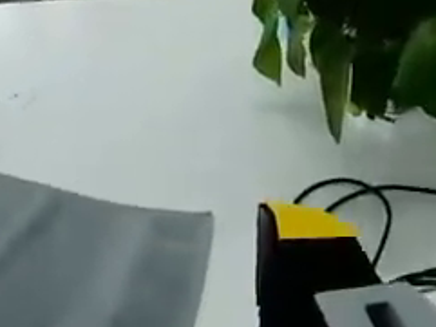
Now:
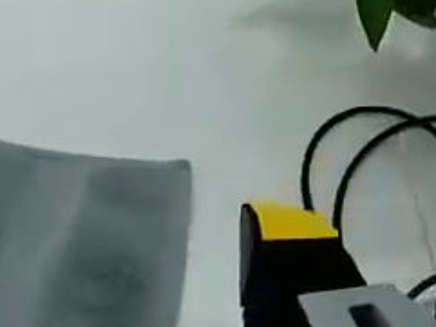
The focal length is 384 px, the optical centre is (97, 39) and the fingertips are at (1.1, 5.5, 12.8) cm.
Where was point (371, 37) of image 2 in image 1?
[335, 135]
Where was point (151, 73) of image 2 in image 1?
[188, 150]
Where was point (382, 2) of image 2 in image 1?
[339, 113]
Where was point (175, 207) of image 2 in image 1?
[199, 245]
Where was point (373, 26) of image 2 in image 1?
[335, 128]
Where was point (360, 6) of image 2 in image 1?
[328, 114]
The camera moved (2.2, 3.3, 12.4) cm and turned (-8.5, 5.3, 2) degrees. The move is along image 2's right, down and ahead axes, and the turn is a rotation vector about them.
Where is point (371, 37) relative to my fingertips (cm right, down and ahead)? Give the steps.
Same point in image 1: (335, 135)
Lens distortion: large, but it mostly cancels out here
Corrected for the turn = (335, 135) rotated by (8.5, -5.3, -2) degrees = (286, 66)
Parallax in x = 286 − 371 = -85 px
Pixels from centre = 286 − 97 = 189 px
Depth = (focal length × move right − pixels from centre × move ahead) ÷ parallax = (384 × 2.2 − 189 × 12.4) ÷ (-85) = (844.8 − 2343.6) ÷ (-85) = -1498.8 ÷ (-85) = 17.6 cm
Right of the camera ≈ 15.5 cm
Down from the camera ≈ -0.1 cm
Offset = (right, down, depth) − fingertips = (15.5, -0.1, 17.6) − (1.1, 5.5, 12.8) = (14.4, -5.6, 4.8) cm
Between the fingers? no
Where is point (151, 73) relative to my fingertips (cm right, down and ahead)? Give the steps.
Same point in image 1: (188, 150)
Lens distortion: too large to triangulate
Depth by eye ≈ 30.7 cm
Right of the camera = (x − centre x) × depth ÷ focal length = (151 − 97) × 30.7 ÷ 384 = 4.3 cm
Down from the camera = (y − centre y) × depth ÷ focal length = (73 − 39) × 30.7 ÷ 384 = 2.7 cm
Offset = (right, down, depth) − fingertips = (4.3, 2.7, 30.7) − (1.1, 5.5, 12.8) = (3.2, -2.8, 17.9) cm
Between the fingers? no
